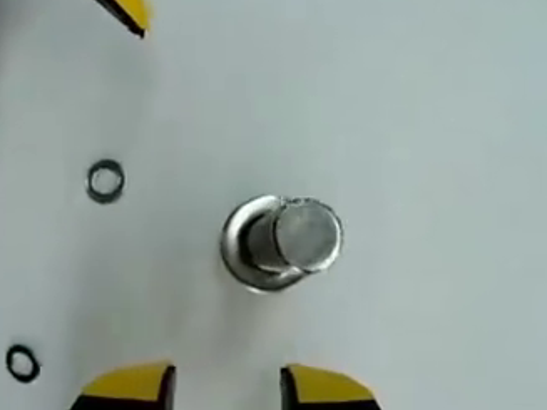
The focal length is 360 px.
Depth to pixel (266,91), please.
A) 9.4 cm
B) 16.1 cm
B
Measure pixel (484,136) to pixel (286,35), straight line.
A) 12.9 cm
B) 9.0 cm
A
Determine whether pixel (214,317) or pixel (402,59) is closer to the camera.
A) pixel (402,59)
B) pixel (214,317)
B
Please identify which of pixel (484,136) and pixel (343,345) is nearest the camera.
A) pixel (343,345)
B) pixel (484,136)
A
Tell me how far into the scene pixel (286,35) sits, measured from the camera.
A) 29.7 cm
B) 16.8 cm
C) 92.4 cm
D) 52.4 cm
B
